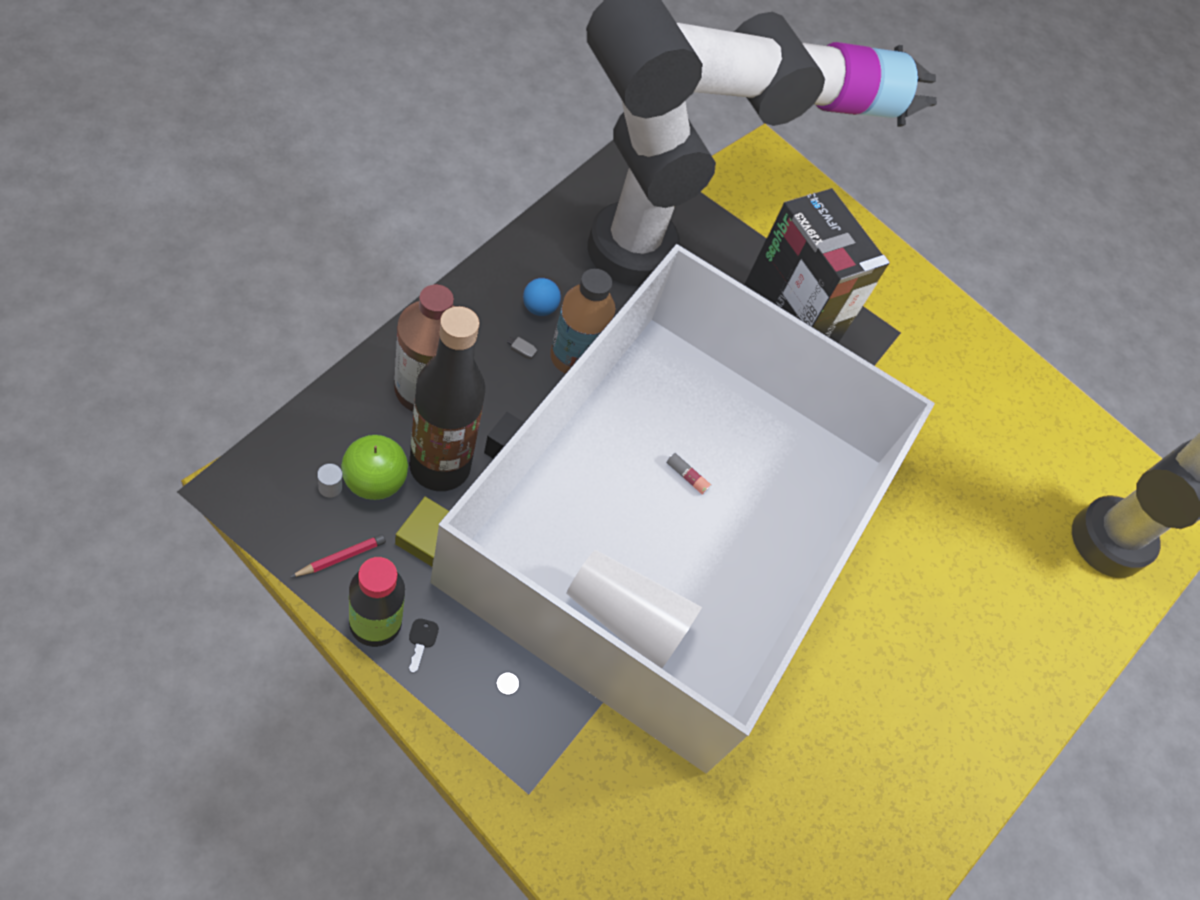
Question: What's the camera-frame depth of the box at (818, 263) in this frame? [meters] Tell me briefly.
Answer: The box at (818, 263) is at a depth of 1.087 m.

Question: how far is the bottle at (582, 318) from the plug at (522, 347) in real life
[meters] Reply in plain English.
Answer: Straight-line distance, the plug at (522, 347) to the bottle at (582, 318): 0.100 m.

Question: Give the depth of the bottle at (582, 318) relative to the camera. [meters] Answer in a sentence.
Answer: The camera sees the bottle at (582, 318) at a depth of 1.067 m.

